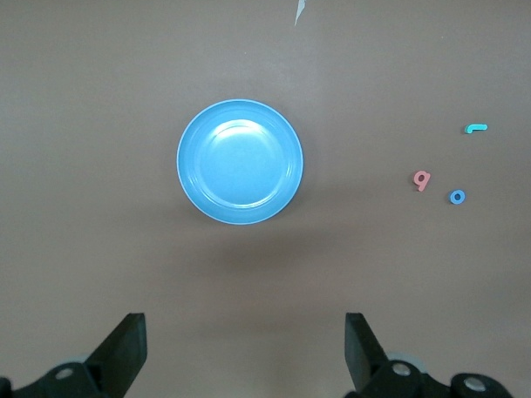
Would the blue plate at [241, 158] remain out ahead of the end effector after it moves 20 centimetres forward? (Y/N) Y.
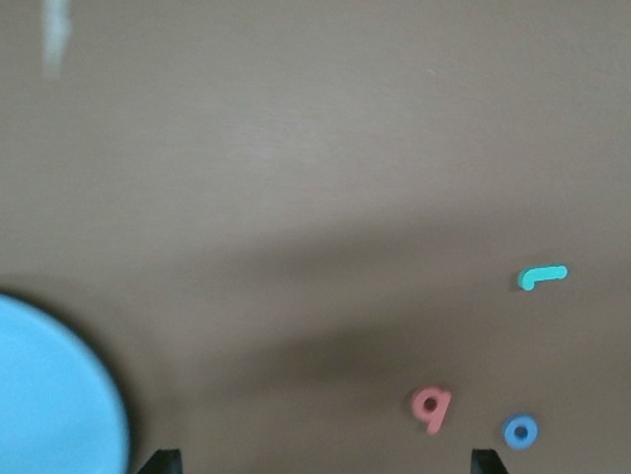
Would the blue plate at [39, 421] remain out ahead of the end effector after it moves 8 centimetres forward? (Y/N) Y.
